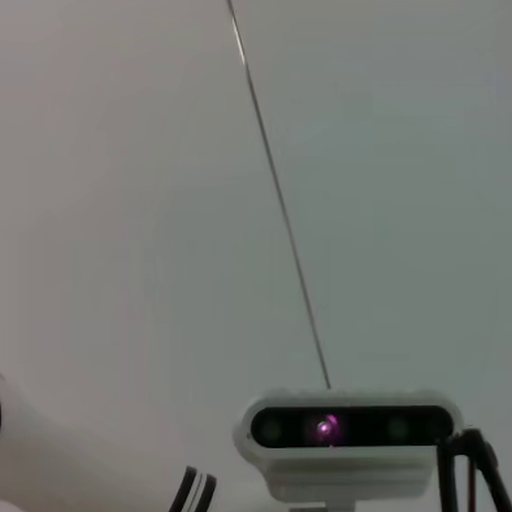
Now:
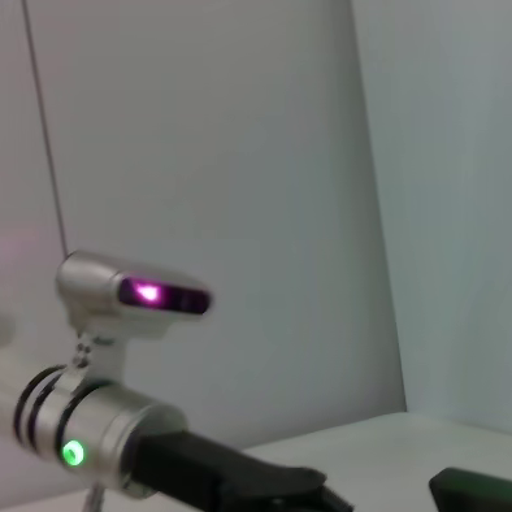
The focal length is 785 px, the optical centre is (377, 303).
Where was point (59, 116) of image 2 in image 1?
[328, 299]
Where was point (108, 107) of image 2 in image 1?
[373, 280]
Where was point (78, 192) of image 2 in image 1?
[354, 371]
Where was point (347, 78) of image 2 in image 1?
out of view
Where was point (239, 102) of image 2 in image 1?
[504, 244]
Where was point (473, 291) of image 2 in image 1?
out of view
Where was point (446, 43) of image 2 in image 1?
out of view
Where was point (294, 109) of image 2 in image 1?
out of view
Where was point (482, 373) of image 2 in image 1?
out of view
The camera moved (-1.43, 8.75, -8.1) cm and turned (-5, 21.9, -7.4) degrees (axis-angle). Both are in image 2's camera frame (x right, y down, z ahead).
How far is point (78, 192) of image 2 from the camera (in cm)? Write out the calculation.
Match in image 1: (354, 371)
Lens distortion: small
Corrected for the turn = (354, 371) rotated by (5, -21.9, 7.4) degrees = (31, 280)
Parallax in y = 280 - 192 = 88 px
Pixels from centre = 280 - 303 = -23 px
Depth = (focal length * move down - pixels from centre * move ahead) / parallax = (785 * 8.75 - (-23) * (-8.1)) / 88 = (6868.75 - 186.3) / 88 = 6682.45 / 88 = 75.9 cm
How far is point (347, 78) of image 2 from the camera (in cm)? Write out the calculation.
Match in image 1: out of view, so can't triangulate
Depth ~ 92.4 cm
